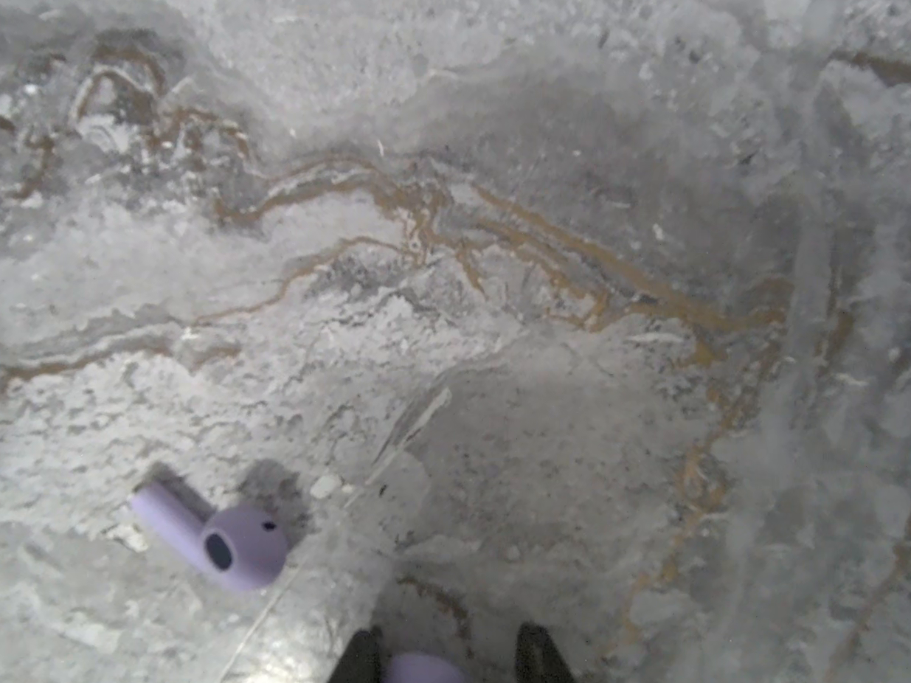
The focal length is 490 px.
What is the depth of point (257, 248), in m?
0.101
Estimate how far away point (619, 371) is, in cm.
9.9
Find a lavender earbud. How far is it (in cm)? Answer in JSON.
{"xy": [235, 546], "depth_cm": 8.4}
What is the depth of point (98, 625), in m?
0.099
